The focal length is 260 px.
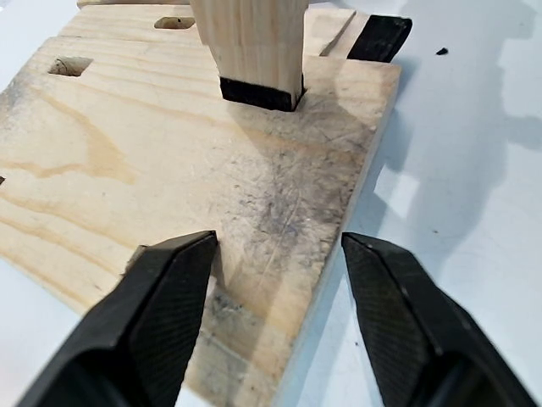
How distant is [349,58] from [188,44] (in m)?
0.097

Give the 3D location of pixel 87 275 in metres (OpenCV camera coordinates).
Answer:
(-0.078, 0.022, 0.106)

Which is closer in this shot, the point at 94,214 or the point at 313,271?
the point at 313,271

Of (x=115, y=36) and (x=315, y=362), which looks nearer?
(x=315, y=362)

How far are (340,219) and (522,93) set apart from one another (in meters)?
0.135

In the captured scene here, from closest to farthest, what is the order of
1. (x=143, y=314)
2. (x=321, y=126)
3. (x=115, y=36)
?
(x=143, y=314) < (x=321, y=126) < (x=115, y=36)

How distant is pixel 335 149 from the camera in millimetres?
106

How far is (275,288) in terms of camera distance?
9.0 centimetres

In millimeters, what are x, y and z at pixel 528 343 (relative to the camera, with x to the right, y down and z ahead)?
(94, 46, 94)

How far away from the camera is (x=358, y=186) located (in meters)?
0.104

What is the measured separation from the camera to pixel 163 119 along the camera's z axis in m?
0.133

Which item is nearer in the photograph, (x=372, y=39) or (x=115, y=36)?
(x=372, y=39)

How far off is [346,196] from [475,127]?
0.093 metres

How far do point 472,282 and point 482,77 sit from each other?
0.392 feet

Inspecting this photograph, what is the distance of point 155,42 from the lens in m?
0.163

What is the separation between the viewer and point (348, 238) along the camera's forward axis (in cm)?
8.7

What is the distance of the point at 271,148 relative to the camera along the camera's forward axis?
112 millimetres

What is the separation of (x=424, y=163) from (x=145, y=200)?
0.136m

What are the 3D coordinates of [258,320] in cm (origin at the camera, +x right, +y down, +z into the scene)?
(-0.6, 3.4, 8.7)

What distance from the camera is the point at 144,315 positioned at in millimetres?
55

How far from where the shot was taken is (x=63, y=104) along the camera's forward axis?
155mm

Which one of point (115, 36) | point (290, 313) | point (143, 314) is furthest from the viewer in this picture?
point (115, 36)

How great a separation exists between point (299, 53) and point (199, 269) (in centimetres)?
9.3
